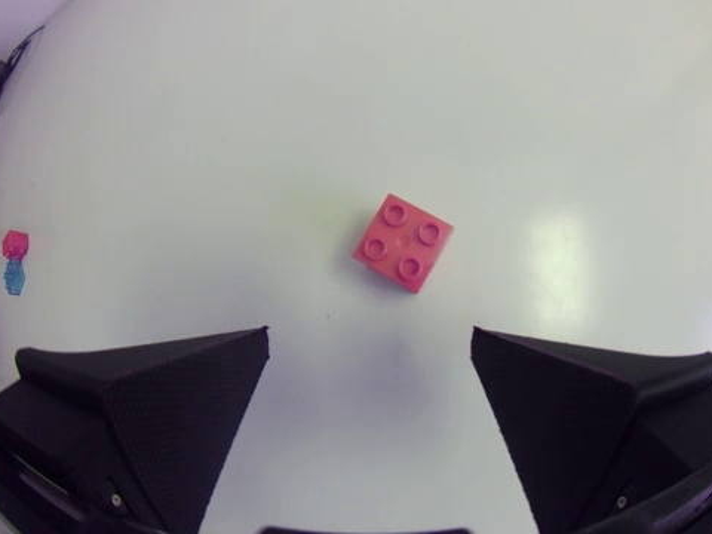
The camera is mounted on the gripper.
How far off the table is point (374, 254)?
Approximately 1.5 in.
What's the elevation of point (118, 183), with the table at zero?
Approximately 0.0 in.
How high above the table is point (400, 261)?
Approximately 1.6 in.
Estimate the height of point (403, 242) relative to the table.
Approximately 1.5 in.
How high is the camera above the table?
Approximately 6.9 in.
